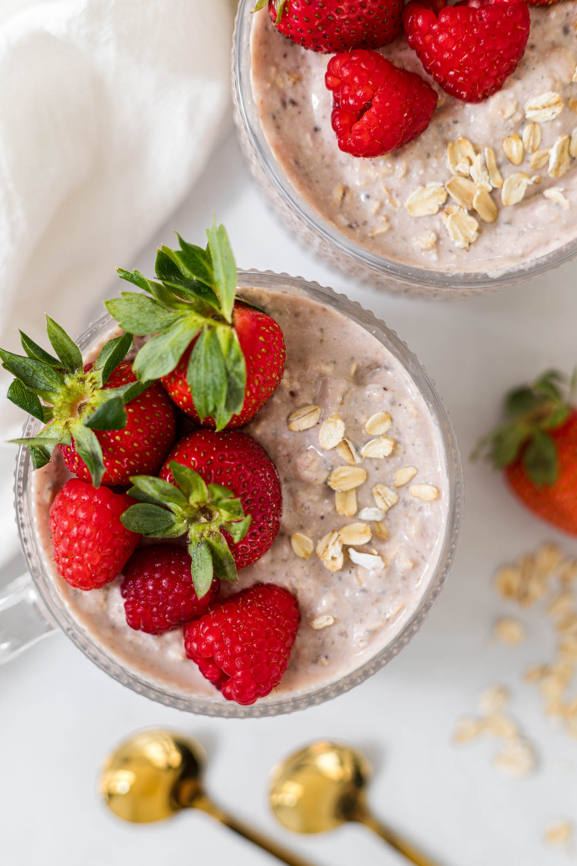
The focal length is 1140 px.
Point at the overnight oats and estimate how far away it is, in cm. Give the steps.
Position in the image: (272, 469)
Endpoints: (75, 622), (428, 397)
Apparent size = √((428 − 75)² + (622 − 397)²) = 419 px
True size ≈ 8.6 cm
Depth = focal length × true size ÷ apparent size = 1140 × 8.6 ÷ 419 = 23.4 cm
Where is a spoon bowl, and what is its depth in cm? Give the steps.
Position in the image: (152, 775)
Endpoints: (106, 801), (201, 748)
Apparent size = √((201 − 106)² + (801 − 748)²) = 109 px
True size ≈ 2.9 cm
Depth = focal length × true size ÷ apparent size = 1140 × 2.9 ÷ 109 = 30.3 cm
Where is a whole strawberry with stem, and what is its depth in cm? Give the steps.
Position in the image: (203, 333)
Endpoints: (158, 250), (250, 418)
Apparent size = √((250 − 158)² + (418 − 250)²) = 192 px
True size ≈ 3.4 cm
Depth = focal length × true size ÷ apparent size = 1140 × 3.4 ÷ 192 = 20.2 cm
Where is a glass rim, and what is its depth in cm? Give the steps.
Position in the image: (319, 688)
Endpoints: (101, 667), (433, 387)
Apparent size = √((433 − 101)² + (667 − 387)²) = 434 px
True size ≈ 9.3 cm
Depth = focal length × true size ÷ apparent size = 1140 × 9.3 ÷ 434 = 24.4 cm
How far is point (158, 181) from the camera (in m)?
0.275
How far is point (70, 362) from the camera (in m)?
0.215
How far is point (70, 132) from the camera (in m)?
0.262
